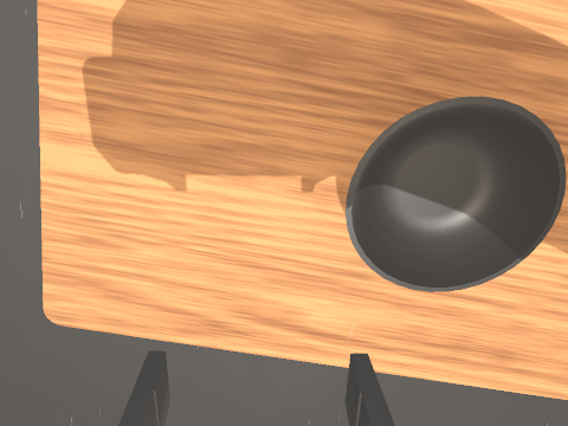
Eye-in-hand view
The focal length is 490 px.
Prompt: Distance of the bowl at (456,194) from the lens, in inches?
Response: 10.8 in.

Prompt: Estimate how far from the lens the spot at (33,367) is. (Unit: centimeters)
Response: 33.0 cm.

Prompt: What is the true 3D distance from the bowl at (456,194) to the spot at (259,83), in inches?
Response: 4.8 in.

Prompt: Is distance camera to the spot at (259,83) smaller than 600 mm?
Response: Yes.

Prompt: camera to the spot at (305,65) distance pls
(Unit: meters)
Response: 0.243 m.

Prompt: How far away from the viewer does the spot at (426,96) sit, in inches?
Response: 10.0 in.

